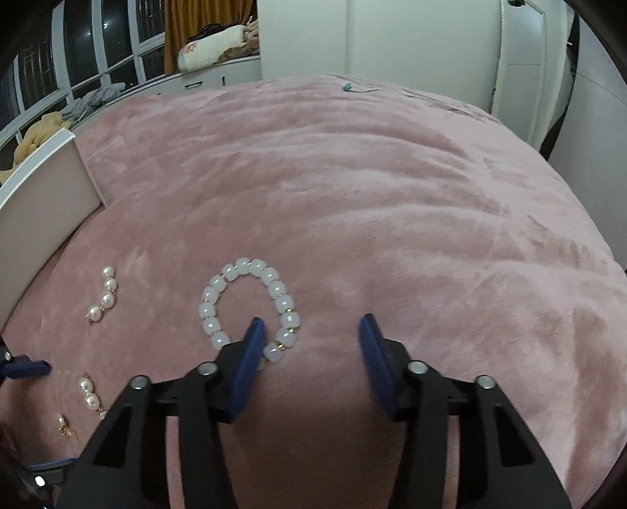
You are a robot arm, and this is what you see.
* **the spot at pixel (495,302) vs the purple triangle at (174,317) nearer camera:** No purple triangle in this image.
* **the spot at pixel (233,399) camera depth:** 6.8 centimeters.
* **pink blanket (x, y):** (392,176)
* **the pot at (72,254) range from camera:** Can't see any pot.
